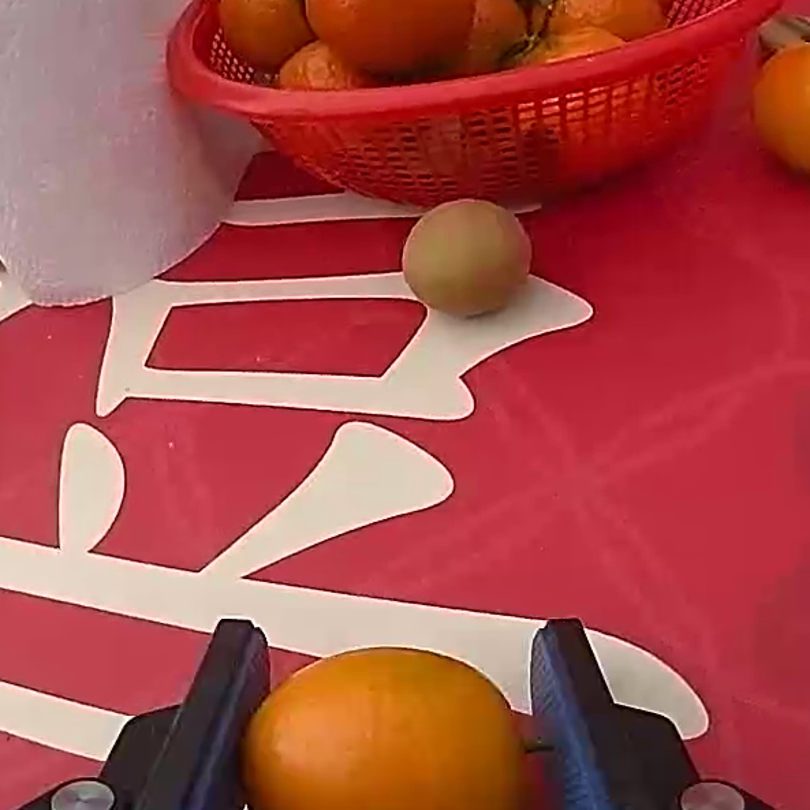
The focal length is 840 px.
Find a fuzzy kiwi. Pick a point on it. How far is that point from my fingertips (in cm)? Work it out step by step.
Where the fingertips would meet: pixel (406, 659), depth ≈ 12.9 cm
Fuzzy kiwi: pixel (465, 254), depth ≈ 16.8 cm
Ahead = object depth - fingertip depth = 16.8 - 12.9 = 3.9 cm
Right of the fingertips ≈ 1.2 cm
Down from the fingertips ≈ -7.1 cm
Total distance = sqrt(ahead^2 + right^2 + down^2) = sqrt(3.9^2 + 1.2^2 + (-7.1)^2) = 8.2 cm
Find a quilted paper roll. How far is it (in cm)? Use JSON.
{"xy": [52, 120], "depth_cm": 18.3}
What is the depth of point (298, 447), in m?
0.172
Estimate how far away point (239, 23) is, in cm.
20.9
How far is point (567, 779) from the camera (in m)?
0.091
